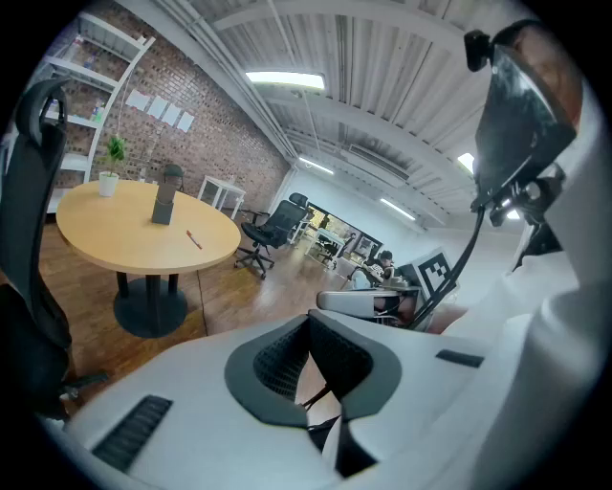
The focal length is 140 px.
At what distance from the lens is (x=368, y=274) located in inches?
81.73

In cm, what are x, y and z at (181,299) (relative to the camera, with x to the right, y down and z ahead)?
(-100.4, 44.4, 88.9)

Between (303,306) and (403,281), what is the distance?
169.5 cm

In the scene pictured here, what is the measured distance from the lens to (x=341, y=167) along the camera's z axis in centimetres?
427.7

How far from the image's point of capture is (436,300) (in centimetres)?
13.2

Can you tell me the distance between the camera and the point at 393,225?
445.5 centimetres

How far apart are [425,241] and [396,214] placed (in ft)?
4.450

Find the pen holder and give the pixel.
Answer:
(167,196)

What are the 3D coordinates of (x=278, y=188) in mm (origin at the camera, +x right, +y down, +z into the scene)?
(-1154, -2242, 5555)

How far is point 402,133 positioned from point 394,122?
205 millimetres

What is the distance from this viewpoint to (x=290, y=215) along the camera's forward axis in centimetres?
208.8

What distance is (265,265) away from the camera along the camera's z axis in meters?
2.137

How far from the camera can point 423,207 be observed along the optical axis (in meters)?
3.163

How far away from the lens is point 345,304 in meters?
0.166

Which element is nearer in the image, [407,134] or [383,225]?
[407,134]

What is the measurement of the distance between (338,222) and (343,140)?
2.554 meters

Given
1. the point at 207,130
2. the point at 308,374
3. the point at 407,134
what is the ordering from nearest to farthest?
1. the point at 308,374
2. the point at 407,134
3. the point at 207,130

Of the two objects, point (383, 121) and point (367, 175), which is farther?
point (367, 175)

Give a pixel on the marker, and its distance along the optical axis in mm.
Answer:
[193, 240], 510 mm
